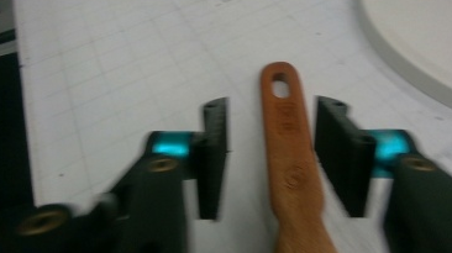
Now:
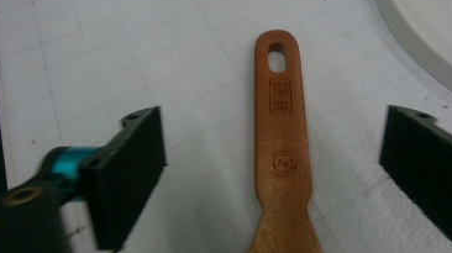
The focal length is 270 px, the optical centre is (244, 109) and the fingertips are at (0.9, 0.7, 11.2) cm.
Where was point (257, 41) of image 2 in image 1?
[261, 72]
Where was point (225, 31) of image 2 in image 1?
[232, 66]
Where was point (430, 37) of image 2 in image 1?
[414, 58]
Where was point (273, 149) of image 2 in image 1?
[284, 165]
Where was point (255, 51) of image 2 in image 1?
[260, 81]
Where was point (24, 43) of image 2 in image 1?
[52, 89]
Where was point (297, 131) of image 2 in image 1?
[304, 147]
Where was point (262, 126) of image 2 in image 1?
[272, 145]
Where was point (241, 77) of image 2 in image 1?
[249, 104]
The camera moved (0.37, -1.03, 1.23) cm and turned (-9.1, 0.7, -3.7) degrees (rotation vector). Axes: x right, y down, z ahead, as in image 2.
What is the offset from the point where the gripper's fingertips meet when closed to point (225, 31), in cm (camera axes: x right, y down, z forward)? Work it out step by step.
Match in image 1: (232, 66)
Lens distortion: small
With the camera's turn undone = (232, 66) rotated by (9.1, -0.7, 3.7) degrees = (232, 20)
Parallax in y = 20 - 31 = -11 px
Pixels from centre = 20 - 109 = -89 px
Depth = (focal length * move down - pixels from centre * move ahead) / parallax = (270 * (-1.03) - (-89) * 1.23) / (-11) = (-278.1 - (-109.47)) / (-11) = -168.63 / (-11) = 15.3 cm
Right of the camera = (x - centre x) * depth / focal length = (225 - 244) * 15.3 / 270 = -1.1 cm
Down from the camera = (y - centre y) * depth / focal length = (31 - 109) * 15.3 / 270 = -4.4 cm
From the fingertips = (right, down, depth) - fingertips = (-1.1, -4.4, 15.3) - (0.9, 0.7, 11.2) = (-2.0, -5.1, 4.1) cm
Would closing now pinch that exact spot? no
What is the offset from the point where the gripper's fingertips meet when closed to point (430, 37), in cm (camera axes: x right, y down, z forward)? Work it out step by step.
Match in image 1: (414, 58)
Lens distortion: small
With the camera's turn undone = (414, 58) rotated by (9.1, -0.7, 3.7) degrees = (421, 24)
Parallax in y = 24 - 37 = -13 px
Pixels from centre = 24 - 109 = -85 px
Depth = (focal length * move down - pixels from centre * move ahead) / parallax = (270 * (-1.03) - (-85) * 1.23) / (-13) = (-278.1 - (-104.55)) / (-13) = -173.55 / (-13) = 13.4 cm
Right of the camera = (x - centre x) * depth / focal length = (430 - 244) * 13.4 / 270 = 9.2 cm
Down from the camera = (y - centre y) * depth / focal length = (37 - 109) * 13.4 / 270 = -3.6 cm
From the fingertips = (right, down, depth) - fingertips = (9.2, -3.6, 13.4) - (0.9, 0.7, 11.2) = (8.3, -4.3, 2.2) cm
Would closing now pinch that exact spot? no
